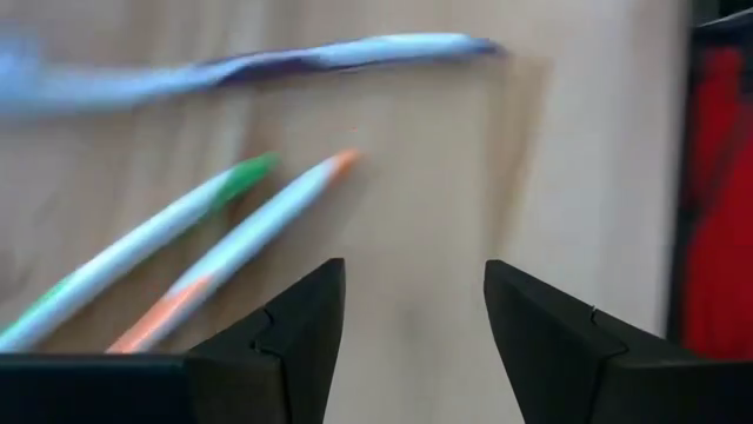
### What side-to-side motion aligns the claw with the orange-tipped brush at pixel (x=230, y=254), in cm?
6.1 centimeters left

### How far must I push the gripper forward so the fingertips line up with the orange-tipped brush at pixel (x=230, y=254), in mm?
about 21 millimeters

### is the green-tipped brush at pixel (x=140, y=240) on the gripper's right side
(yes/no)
no

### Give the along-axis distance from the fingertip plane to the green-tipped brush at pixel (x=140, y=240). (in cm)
about 0.9 centimeters

